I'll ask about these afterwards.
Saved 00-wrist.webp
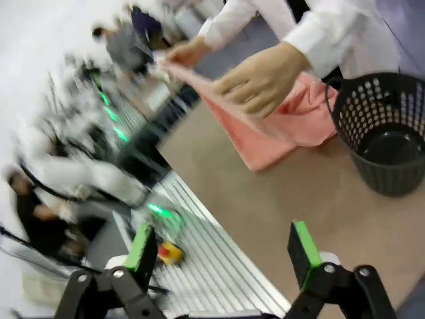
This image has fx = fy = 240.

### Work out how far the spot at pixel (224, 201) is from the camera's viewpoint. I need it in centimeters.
77.3 cm

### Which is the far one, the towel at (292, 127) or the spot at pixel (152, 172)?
the spot at pixel (152, 172)

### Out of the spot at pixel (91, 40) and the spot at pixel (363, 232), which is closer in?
the spot at pixel (363, 232)

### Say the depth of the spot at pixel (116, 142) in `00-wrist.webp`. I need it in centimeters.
202.8 cm

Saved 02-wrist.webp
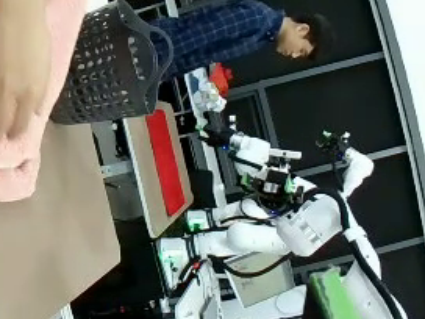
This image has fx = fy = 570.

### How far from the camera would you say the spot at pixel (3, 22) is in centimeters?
57.7 cm

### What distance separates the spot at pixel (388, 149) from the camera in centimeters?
476.4 cm

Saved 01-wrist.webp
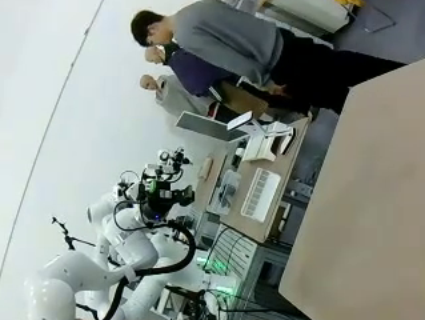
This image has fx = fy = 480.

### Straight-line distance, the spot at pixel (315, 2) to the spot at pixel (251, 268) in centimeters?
271.6 cm

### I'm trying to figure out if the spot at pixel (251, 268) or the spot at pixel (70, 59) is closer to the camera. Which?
the spot at pixel (251, 268)

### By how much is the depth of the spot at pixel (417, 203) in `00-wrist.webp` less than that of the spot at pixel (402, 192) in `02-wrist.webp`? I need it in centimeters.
437.7 cm

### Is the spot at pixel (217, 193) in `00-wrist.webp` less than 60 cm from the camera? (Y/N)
N

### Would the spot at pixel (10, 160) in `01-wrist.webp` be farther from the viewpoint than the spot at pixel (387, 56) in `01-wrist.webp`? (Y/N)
Y

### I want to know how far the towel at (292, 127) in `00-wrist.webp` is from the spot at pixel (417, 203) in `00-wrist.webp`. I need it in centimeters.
43.9 cm

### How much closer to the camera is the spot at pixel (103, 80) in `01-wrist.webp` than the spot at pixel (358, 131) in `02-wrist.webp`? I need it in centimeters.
70.9 cm

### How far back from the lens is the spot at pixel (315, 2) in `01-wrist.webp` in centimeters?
397.2 cm

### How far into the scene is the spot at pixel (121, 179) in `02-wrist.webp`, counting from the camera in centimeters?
220.8 cm

